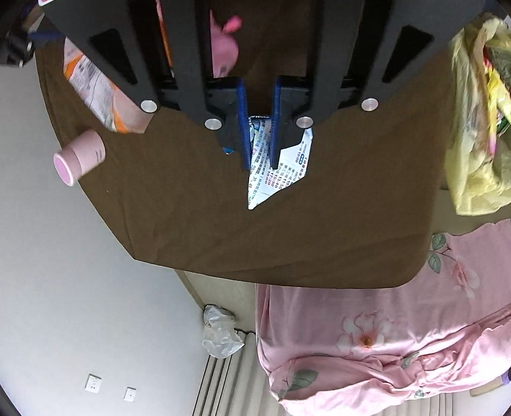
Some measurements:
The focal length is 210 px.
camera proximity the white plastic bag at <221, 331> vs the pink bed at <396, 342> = The pink bed.
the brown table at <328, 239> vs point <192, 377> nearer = The brown table at <328, 239>.
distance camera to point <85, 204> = 63cm.
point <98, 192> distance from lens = 29cm.
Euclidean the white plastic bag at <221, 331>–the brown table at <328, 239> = 157cm.
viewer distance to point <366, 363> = 25cm.
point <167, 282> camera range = 117cm.
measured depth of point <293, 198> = 19cm.
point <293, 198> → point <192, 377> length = 191cm.
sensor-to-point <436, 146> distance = 11cm.
